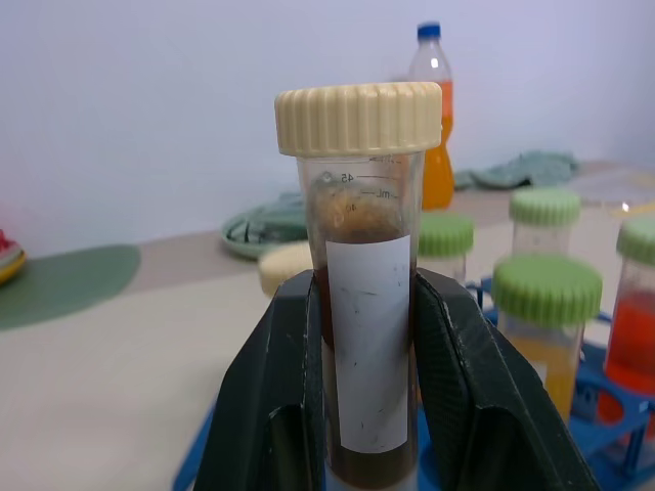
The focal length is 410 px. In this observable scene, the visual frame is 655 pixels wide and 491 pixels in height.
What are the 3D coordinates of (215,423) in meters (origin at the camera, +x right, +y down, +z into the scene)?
(-0.016, 0.026, 0.058)

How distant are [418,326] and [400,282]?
0.44 inches

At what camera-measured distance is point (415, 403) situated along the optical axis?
100 mm

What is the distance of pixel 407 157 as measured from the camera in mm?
80

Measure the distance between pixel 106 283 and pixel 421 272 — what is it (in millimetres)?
461

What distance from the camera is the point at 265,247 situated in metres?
0.471

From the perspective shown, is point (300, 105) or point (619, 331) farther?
point (619, 331)

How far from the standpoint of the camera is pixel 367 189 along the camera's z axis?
8.1 cm

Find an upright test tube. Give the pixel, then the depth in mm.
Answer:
(369, 256), 83 mm

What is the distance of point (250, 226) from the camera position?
1.679ft

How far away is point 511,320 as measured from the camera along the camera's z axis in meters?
0.142

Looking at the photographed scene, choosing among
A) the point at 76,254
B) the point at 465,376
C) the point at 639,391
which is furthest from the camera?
the point at 76,254

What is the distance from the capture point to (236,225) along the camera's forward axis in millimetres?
537

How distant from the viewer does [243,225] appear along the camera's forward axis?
0.531 m

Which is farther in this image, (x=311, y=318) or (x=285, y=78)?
(x=285, y=78)

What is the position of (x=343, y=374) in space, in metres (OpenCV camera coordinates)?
(0.004, 0.029, 0.092)

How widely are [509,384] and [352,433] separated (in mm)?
47

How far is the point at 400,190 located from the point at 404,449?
0.063 m
